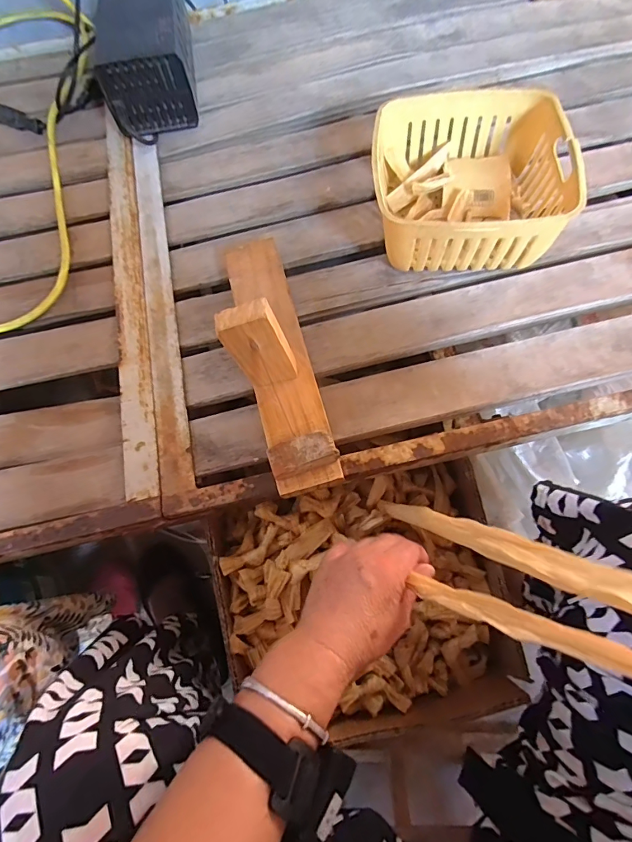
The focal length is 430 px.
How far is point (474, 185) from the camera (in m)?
0.392
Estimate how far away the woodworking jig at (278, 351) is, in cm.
38.1
